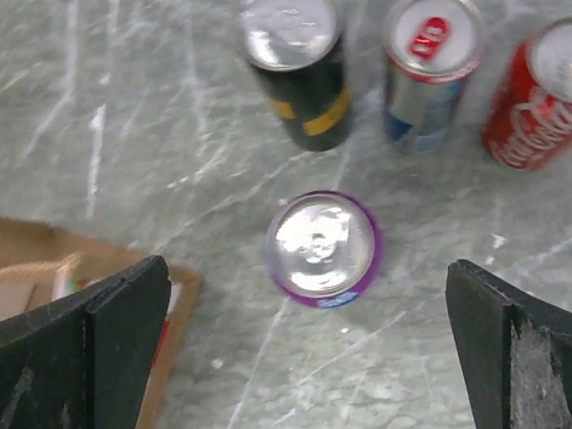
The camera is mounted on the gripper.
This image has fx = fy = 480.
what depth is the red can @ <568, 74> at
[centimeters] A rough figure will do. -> 25
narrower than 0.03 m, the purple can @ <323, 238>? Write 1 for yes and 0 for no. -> 0
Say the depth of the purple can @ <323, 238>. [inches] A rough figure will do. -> 10
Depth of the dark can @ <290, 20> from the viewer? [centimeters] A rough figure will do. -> 24
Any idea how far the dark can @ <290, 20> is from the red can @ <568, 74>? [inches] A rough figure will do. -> 6
